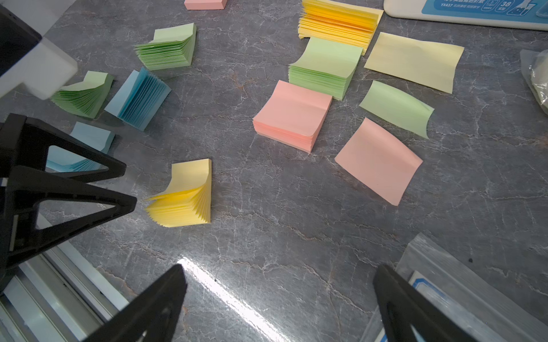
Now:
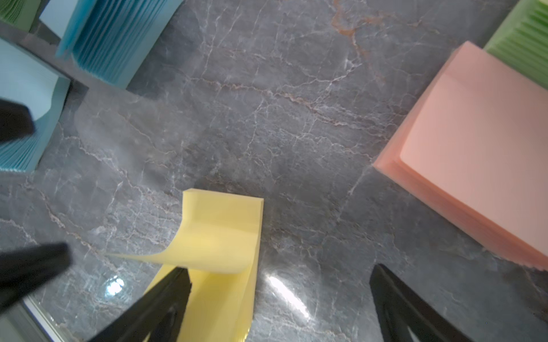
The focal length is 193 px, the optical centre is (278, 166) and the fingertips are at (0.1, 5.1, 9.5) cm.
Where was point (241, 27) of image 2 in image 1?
[197, 95]
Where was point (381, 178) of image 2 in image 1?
[262, 137]
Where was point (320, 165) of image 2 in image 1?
[235, 139]
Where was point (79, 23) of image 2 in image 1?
[127, 104]
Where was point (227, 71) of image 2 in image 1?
[192, 112]
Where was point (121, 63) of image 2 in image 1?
[142, 118]
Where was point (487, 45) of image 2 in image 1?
[288, 80]
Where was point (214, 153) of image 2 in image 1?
[187, 147]
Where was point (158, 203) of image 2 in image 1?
[159, 178]
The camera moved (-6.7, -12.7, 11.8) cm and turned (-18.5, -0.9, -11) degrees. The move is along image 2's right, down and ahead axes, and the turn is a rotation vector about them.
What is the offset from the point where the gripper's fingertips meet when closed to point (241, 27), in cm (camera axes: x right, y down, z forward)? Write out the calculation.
In image 1: (197, 95)
Lens distortion: small, but non-square pixels can throw off triangulation
Estimated depth ≈ 13.7 cm
Right of the camera ≈ -2.7 cm
Down from the camera ≈ -9.2 cm
From the fingertips = (right, down, depth) - fingertips = (-2.7, -9.2, 13.7) - (0.1, 5.1, 9.5) = (-2.8, -14.3, 4.2) cm
Would the fingertips close on that exact spot? no
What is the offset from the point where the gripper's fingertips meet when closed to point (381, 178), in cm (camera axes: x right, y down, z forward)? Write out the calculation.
In image 1: (262, 137)
Lens distortion: small
Corrected for the turn = (262, 137) rotated by (18.5, 0.9, 11) degrees = (276, 65)
Disparity in y = 65 - 178 = -113 px
Pixels from centre = 65 - 166 = -101 px
Depth = (focal length × move down - pixels from centre × move ahead) / disparity = (193 × (-12.7) - (-101) × 11.8) / (-113) = (-2451.1 - (-1191.8)) / (-113) = -1259.3 / (-113) = 11.1 cm
Right of the camera = (x - centre x) × depth / focal length = (381 - 278) × 11.1 / 193 = 5.9 cm
Down from the camera = (y - centre y) × depth / focal length = (178 - 166) × 11.1 / 193 = 0.7 cm
From the fingertips = (right, down, depth) - fingertips = (5.9, 0.7, 11.1) - (0.1, 5.1, 9.5) = (5.8, -4.4, 1.6) cm
Would the fingertips close on that exact spot? no
